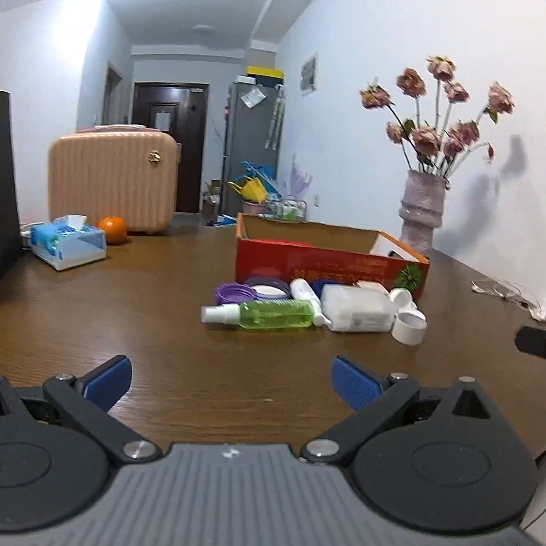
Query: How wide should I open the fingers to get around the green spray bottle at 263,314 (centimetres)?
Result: 3.2cm.
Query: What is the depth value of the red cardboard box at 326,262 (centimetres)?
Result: 45.2cm.
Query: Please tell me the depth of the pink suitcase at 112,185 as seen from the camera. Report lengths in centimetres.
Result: 62.9cm.
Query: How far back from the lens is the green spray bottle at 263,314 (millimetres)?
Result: 343mm.
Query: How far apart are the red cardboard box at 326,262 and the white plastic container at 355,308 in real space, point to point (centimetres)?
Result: 12.2cm.
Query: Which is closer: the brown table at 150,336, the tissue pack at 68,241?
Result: The brown table.
